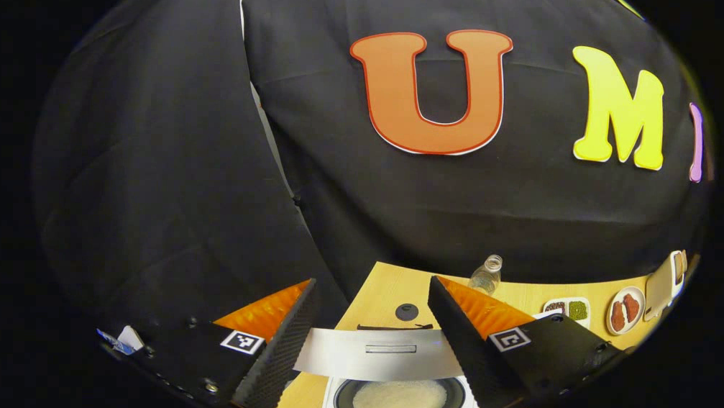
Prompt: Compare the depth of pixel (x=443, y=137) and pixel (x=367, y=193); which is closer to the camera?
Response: In this photo, of pixel (x=443, y=137) and pixel (x=367, y=193), the one closer to the camera is pixel (x=443, y=137).

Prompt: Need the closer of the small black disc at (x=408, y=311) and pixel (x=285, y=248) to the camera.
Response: Comparing how far the small black disc at (x=408, y=311) and pixel (x=285, y=248) are from the camera, the nearer is the small black disc at (x=408, y=311).

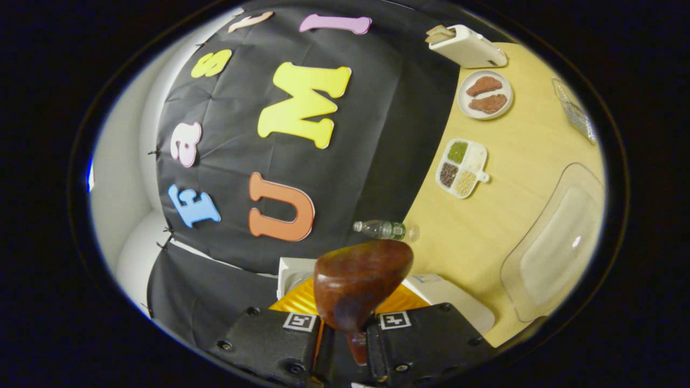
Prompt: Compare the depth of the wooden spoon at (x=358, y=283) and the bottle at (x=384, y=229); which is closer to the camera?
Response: In this photo, of the wooden spoon at (x=358, y=283) and the bottle at (x=384, y=229), the one closer to the camera is the wooden spoon.

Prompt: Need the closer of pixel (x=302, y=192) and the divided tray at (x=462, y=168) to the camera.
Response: Comparing how far pixel (x=302, y=192) and the divided tray at (x=462, y=168) are from the camera, the nearer is the divided tray at (x=462, y=168).

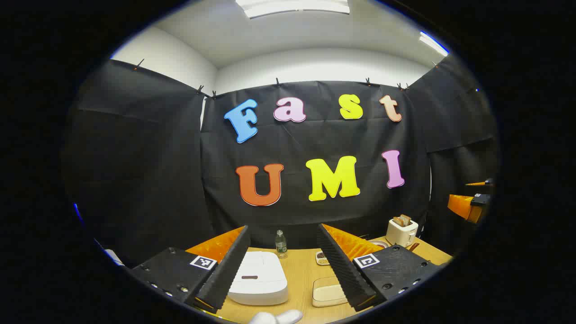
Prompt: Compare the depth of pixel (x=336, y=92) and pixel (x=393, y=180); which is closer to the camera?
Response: In this photo, of pixel (x=336, y=92) and pixel (x=393, y=180), the one closer to the camera is pixel (x=393, y=180).

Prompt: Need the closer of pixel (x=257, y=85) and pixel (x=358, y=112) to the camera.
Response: Comparing how far pixel (x=257, y=85) and pixel (x=358, y=112) are from the camera, the nearer is pixel (x=358, y=112).

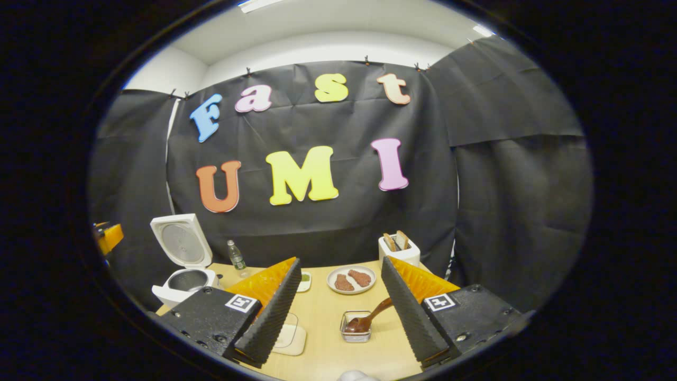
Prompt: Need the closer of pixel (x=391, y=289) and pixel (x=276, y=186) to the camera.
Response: Comparing how far pixel (x=391, y=289) and pixel (x=276, y=186) are from the camera, the nearer is pixel (x=391, y=289).

